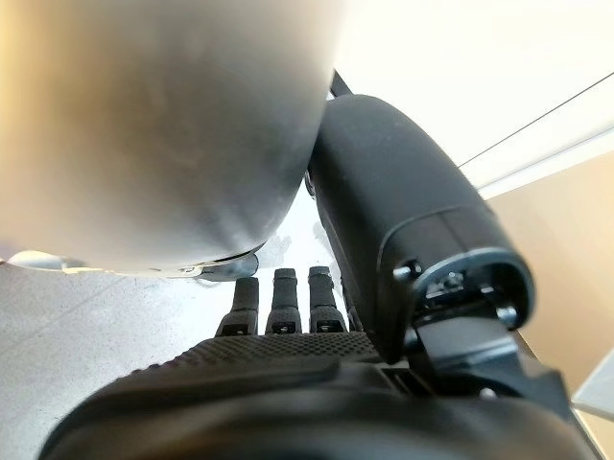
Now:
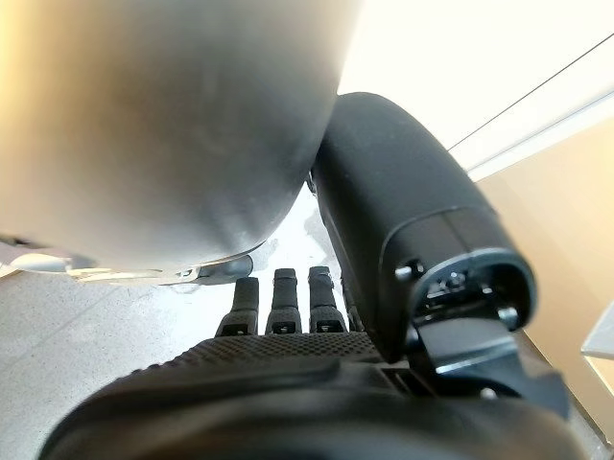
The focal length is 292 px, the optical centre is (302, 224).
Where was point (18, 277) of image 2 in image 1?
hidden
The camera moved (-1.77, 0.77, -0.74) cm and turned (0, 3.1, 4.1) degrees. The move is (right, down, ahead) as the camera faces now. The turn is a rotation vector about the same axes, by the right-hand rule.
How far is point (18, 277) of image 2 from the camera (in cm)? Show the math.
Same point in image 1: hidden, so can't triangulate
Depth by eye ≈ 59.9 cm
